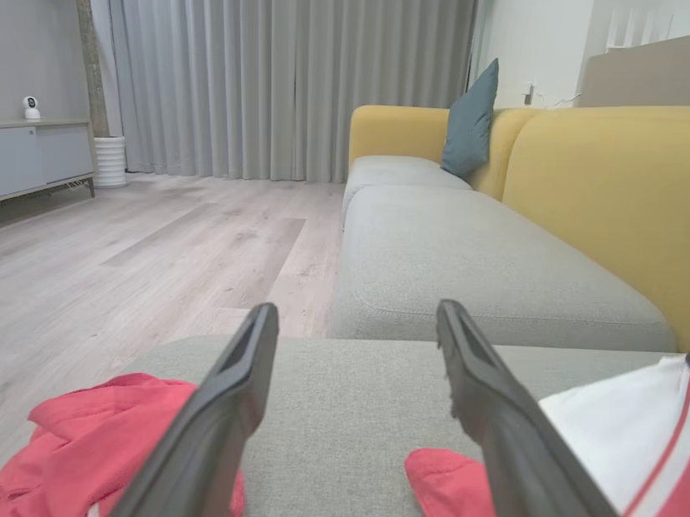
Operator: Less than 0.9 metres from the camera: is that where the surface at (334,280) is? Return a boolean.
Robot: False
Operator: Less than 0.9 metres from the camera: is that where the surface at (38,162) is? Return a boolean.
Robot: False
Operator: Less than 0.1 metres from the camera: is that where the surface at (451,455) is? Return a boolean.
Robot: False
Operator: Less than 0.3 metres from the camera: is that where the surface at (355,389) is? Return a boolean.
Robot: False
Operator: Less than 1.2 metres from the camera: is that where the surface at (73,25) is? Return a boolean.
Robot: False
Operator: Less than 0.92 metres from the camera: is that where the surface at (250,298) is? Return a boolean.
Robot: False
Operator: Taking depth into account, what's the distance between the surface at (73,25) and the surface at (38,162)?
Robot: Approximately 1.40 metres.
Operator: How far from the camera would you say the surface at (377,221) is?
Robot: Approximately 1.07 metres.
